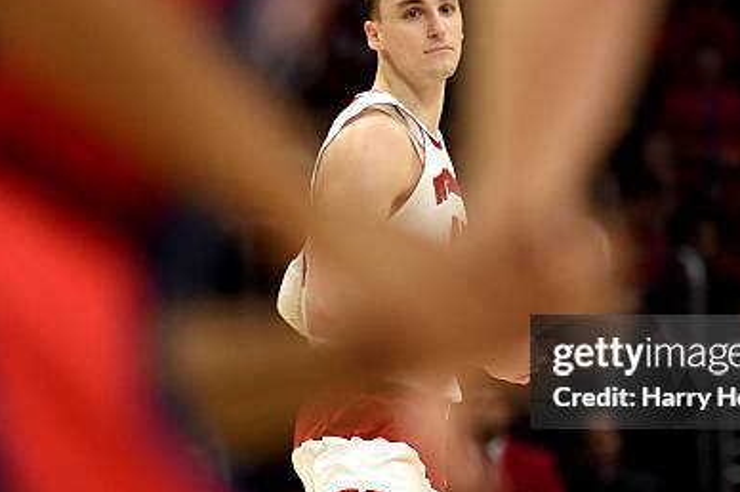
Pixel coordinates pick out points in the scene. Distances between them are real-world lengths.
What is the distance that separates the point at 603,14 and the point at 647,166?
504 inches

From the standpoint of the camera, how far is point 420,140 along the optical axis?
8867 millimetres

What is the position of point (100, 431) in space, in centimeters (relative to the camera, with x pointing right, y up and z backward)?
(-18, -12, -308)

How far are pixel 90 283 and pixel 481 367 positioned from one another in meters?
0.29

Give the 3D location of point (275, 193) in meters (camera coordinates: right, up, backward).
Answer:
(-0.06, 0.03, -2.81)

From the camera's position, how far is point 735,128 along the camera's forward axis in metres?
16.7

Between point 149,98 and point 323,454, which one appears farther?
point 323,454

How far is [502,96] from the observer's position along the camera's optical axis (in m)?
2.77

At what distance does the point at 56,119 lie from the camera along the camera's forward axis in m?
3.09

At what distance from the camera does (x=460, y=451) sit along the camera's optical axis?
525 centimetres

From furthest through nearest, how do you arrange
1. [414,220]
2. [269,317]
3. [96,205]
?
[414,220], [269,317], [96,205]

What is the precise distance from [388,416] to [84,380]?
5.97m

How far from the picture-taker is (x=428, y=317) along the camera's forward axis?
9.01ft

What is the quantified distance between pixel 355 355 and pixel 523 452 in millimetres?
9344

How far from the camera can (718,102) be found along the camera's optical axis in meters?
16.8

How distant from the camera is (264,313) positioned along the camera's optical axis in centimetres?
427

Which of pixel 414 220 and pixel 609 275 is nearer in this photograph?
pixel 609 275

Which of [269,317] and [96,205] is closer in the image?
[96,205]

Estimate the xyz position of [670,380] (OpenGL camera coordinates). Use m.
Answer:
(0.51, -0.23, -7.94)

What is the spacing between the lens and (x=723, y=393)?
8.09 m

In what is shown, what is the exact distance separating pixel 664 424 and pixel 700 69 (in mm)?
4755

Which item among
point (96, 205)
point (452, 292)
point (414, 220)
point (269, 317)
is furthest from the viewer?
point (414, 220)

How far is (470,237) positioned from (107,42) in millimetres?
243
